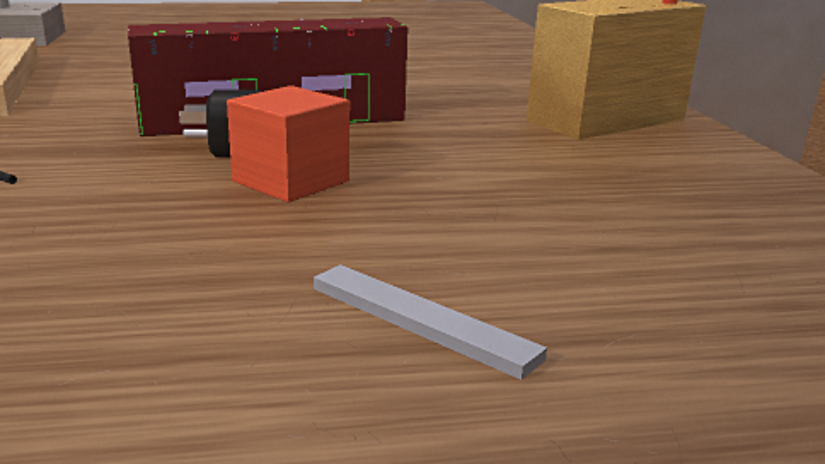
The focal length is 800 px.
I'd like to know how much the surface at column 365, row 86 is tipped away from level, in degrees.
~90 deg
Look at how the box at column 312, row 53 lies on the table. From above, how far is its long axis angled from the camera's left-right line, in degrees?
~18 deg
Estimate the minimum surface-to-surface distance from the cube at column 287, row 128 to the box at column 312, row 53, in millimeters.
~66 millimeters
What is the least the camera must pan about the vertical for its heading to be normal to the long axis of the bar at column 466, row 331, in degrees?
~38 deg
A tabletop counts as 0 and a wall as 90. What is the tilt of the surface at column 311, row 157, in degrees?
~90 deg
